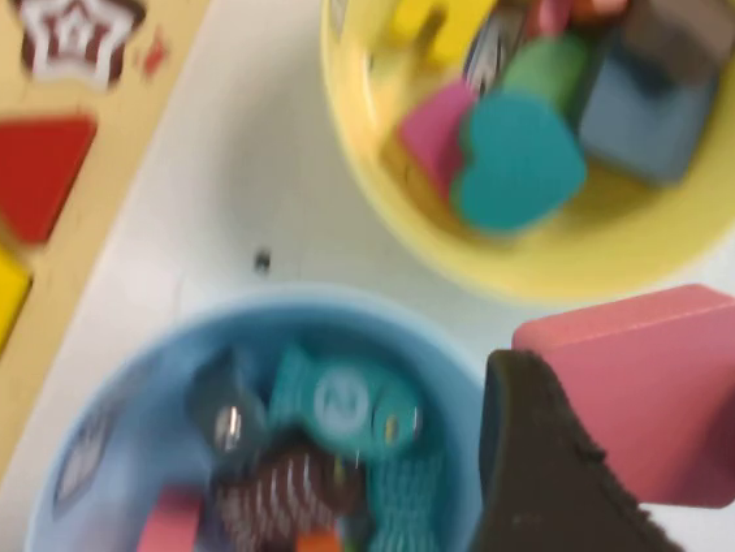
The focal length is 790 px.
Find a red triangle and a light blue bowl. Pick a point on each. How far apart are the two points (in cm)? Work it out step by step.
Red triangle: pixel (24, 162), depth: about 20.6 cm
Light blue bowl: pixel (134, 431), depth: about 20.9 cm
Difference in the image plane: about 7.6 cm
Depth difference = 20.9 - 20.6 = 0.3 cm
Total distance = sqrt(difference in the image plane^2 + depth difference^2) = sqrt(7.6^2 + 0.3^2) = 7.6 cm
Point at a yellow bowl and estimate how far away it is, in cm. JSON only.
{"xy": [625, 233], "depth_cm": 21.2}
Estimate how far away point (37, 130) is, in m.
0.206
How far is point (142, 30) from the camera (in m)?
0.213
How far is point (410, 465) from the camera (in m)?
0.216
